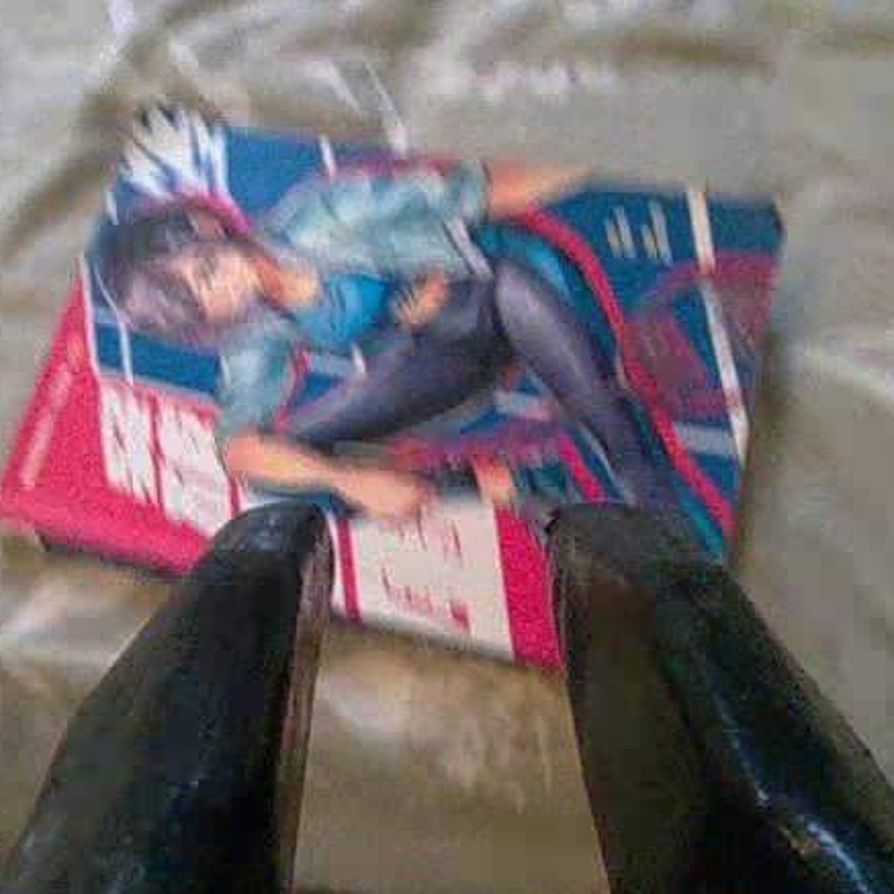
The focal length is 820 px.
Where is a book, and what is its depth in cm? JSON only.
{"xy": [438, 348], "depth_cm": 24.4}
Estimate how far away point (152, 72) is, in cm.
28.9
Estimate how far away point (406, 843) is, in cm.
24.3
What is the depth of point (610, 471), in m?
0.23
